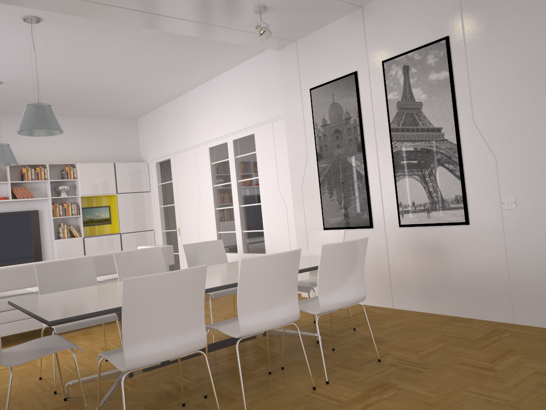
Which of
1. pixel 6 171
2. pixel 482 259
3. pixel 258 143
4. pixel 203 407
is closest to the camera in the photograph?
pixel 203 407

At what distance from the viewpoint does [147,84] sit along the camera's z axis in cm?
798

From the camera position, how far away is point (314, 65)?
5864 millimetres

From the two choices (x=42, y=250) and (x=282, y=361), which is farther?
(x=42, y=250)

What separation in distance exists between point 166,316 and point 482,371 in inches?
82.6

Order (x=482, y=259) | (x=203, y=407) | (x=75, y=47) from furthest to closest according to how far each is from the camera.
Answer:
1. (x=75, y=47)
2. (x=482, y=259)
3. (x=203, y=407)

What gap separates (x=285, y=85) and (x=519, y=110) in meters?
3.11

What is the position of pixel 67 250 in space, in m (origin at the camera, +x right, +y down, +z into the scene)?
(-3.96, 1.07, 9.10)

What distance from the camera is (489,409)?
2.57m

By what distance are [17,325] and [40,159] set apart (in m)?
5.01

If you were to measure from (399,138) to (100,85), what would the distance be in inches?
204

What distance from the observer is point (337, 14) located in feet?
17.6

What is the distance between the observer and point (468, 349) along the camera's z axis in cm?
356

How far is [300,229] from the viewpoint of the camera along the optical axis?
6.24 metres

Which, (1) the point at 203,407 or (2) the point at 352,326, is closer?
(1) the point at 203,407

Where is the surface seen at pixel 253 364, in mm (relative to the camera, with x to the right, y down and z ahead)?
(-153, 1327, 3710)

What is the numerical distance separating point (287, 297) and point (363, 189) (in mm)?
2601

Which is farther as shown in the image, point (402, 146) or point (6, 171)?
point (6, 171)

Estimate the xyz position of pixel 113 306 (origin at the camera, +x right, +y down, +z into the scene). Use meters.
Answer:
(-0.93, 0.65, 2.76)

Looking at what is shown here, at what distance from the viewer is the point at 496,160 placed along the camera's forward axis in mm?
4168

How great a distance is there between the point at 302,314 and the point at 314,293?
1.22 m

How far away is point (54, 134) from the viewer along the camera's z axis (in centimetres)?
530

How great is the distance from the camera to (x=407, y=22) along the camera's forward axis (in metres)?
4.79
